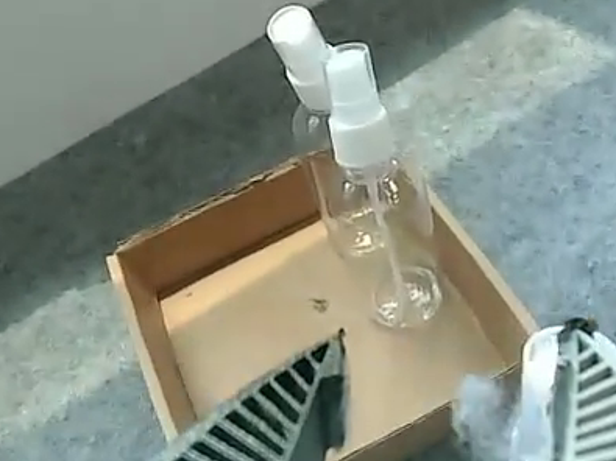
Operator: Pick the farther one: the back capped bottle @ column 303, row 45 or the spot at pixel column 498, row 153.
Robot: spot at pixel column 498, row 153
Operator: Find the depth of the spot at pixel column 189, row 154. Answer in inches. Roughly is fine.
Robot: 18
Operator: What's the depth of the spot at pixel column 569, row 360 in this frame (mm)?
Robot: 114
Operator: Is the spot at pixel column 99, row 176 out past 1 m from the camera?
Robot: No.
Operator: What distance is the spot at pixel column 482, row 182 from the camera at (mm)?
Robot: 381
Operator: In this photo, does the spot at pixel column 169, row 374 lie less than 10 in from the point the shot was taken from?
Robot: No.
